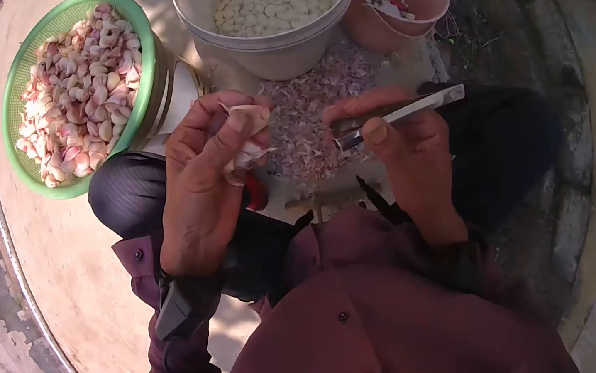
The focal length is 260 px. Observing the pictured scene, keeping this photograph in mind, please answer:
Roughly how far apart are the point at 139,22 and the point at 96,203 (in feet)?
0.90

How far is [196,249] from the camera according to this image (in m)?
0.19

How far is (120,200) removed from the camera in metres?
0.23

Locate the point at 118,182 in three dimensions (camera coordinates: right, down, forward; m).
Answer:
(-0.201, -0.006, 0.238)

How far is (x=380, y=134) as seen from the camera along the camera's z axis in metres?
0.16

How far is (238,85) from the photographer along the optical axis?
671 mm

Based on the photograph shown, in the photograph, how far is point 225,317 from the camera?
31.33 inches

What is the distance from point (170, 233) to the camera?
181mm

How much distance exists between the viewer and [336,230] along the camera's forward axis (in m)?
0.35

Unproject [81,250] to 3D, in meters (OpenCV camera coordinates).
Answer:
(-0.944, 0.282, 0.797)

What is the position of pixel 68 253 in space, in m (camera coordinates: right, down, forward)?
(-1.061, 0.312, 0.800)

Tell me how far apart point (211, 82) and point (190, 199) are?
0.60 meters

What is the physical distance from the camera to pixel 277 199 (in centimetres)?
71.7

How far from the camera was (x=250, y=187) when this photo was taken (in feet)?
2.07
